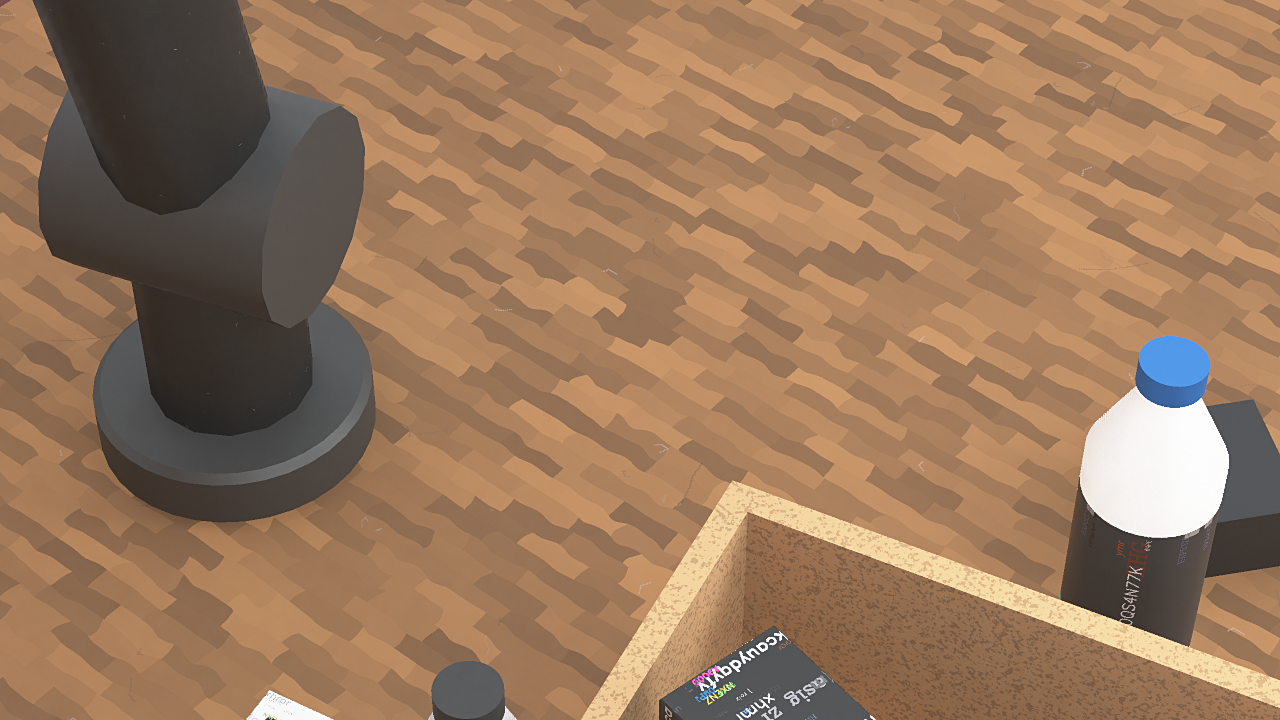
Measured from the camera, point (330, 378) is 1.43 m away.
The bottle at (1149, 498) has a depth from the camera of 1.24 m.
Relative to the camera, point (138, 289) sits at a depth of 1.36 m.
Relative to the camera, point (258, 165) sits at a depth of 1.28 m.
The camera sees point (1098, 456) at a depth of 1.25 m.
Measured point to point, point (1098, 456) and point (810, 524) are 0.13 m apart.
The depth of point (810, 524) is 1.25 m.
